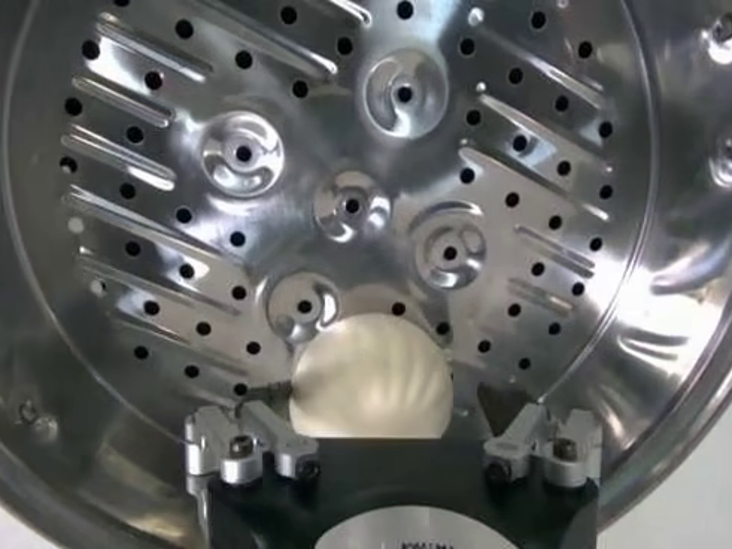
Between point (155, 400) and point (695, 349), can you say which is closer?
point (695, 349)

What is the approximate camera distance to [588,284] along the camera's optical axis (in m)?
0.239

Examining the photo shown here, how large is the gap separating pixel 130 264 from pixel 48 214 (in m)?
0.037

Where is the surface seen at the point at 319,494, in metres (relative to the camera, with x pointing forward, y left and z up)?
(0.136, 0.013, -0.061)

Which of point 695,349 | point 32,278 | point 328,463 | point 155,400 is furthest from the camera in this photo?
point 155,400

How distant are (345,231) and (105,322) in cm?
11.6

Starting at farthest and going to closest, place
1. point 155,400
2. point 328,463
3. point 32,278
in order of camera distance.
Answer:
1. point 155,400
2. point 32,278
3. point 328,463

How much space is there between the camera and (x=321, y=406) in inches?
9.34

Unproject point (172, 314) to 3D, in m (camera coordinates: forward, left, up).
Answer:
(0.223, 0.088, -0.018)

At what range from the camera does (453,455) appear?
0.155 meters

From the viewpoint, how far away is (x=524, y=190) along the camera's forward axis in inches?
8.81

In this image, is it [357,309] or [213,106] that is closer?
[213,106]

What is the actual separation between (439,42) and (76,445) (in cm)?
21.5

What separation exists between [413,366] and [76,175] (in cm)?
17.0

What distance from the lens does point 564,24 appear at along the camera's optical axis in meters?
0.205

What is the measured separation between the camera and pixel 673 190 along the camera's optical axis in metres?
0.214

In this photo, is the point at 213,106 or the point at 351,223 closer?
the point at 213,106

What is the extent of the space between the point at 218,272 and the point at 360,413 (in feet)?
0.302

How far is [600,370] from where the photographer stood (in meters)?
0.233

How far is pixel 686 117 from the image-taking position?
0.657 feet

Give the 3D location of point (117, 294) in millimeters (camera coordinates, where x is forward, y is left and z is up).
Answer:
(218, 111, -9)

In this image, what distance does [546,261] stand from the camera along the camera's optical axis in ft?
0.770

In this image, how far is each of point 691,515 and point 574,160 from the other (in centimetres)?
43.4
